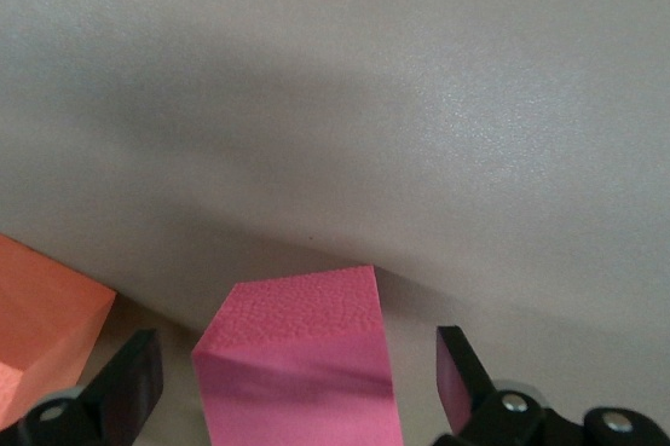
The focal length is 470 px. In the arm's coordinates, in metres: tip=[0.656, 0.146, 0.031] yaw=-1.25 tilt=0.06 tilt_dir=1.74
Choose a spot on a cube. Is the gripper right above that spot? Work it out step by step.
Cube: pixel (294, 374)
Where the gripper would land: (299, 334)
Offset right in the image ≈ 0.001 m
Offset up in the image ≈ 0.001 m
Image right, in the arm's axes = (cos(yaw), sin(yaw)) = (cos(-1.25), sin(-1.25)) = (0.315, -0.949)
Image up, in the arm's axes = (-sin(yaw), cos(yaw)) = (0.949, 0.315)
Move = offset right × image right + offset up × image up = 0.001 × (0.315, -0.949) + 0.001 × (0.949, 0.315) = (0.001, -0.001) m
Target = tip + move = (0.656, 0.146) + (0.001, -0.001) = (0.657, 0.145) m
Distance to move = √(0.001² + (-0.001)²) = 0.001 m
Lined up (within 0.02 m)? 0.001 < 0.02, so yes
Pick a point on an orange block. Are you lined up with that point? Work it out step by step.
Orange block: pixel (22, 318)
Where the gripper would land: (299, 334)
Offset right in the image ≈ -0.098 m
Offset up in the image ≈ 0.005 m
Image right, in the arm's axes = (cos(yaw), sin(yaw)) = (cos(-1.25), sin(-1.25)) = (0.315, -0.949)
Image up, in the arm's axes = (-sin(yaw), cos(yaw)) = (0.949, 0.315)
Move = offset right × image right + offset up × image up = -0.098 × (0.315, -0.949) + 0.005 × (0.949, 0.315) = (-0.026, 0.095) m
Target = tip + move = (0.656, 0.146) + (-0.026, 0.095) = (0.630, 0.241) m
Distance to move = √((-0.026)² + 0.095²) = 0.098 m
Lined up (within 0.02 m)? 0.098 ≥ 0.02, so no
